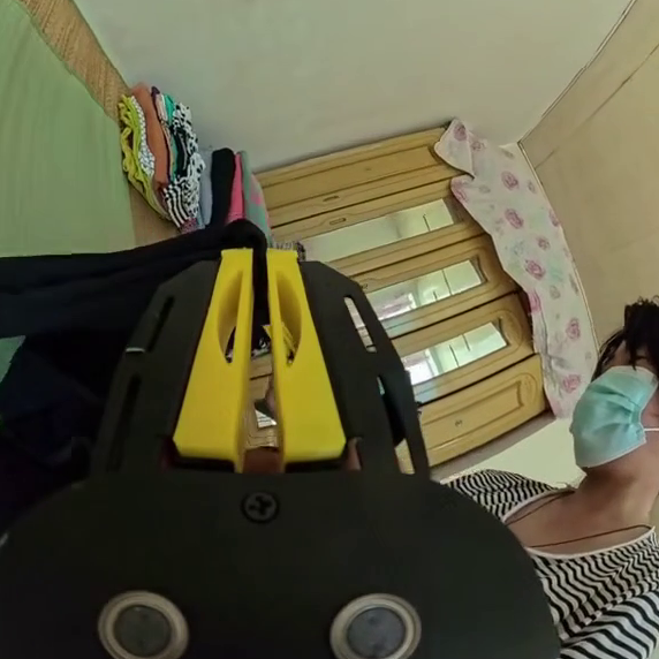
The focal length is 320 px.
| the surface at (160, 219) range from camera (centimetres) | 97 |
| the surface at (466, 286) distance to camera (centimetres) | 185 |
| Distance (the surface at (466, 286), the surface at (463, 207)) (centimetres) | 46 |
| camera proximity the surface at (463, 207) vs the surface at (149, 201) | surface at (149, 201) |
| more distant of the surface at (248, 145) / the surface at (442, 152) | surface at (442, 152) |
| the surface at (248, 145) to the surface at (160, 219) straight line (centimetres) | 73 |
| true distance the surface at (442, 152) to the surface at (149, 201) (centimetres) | 171 |
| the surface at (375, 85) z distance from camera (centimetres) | 127 |
